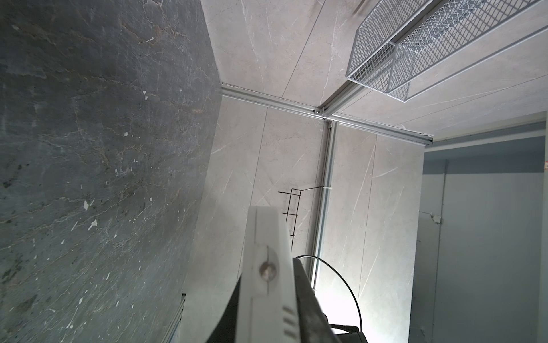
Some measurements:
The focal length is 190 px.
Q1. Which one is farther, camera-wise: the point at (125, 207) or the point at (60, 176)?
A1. the point at (125, 207)

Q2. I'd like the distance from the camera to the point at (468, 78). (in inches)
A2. approximately 18.4 inches

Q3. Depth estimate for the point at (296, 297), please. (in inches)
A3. approximately 2.7 inches

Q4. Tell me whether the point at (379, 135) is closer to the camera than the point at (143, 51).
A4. nope

